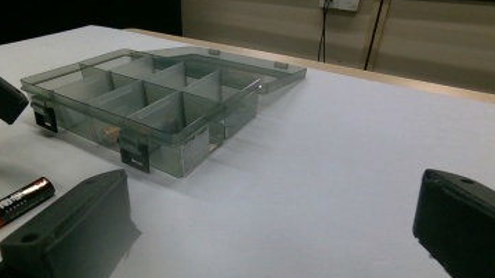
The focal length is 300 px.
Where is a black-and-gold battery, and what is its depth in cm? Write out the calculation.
Location: (4, 210)
Edges: (4, 197), (15, 217)
Size in pixels = √((15 − 4)² + (217 − 197)²) = 23 px
Actual size ≈ 1.5 cm
Distance from the camera = focal length × actual size ÷ size in pixels = 300 × 1.5 ÷ 23 = 19.6 cm
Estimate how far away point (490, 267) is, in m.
0.07
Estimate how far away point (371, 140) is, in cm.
28.3
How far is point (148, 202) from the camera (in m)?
0.21
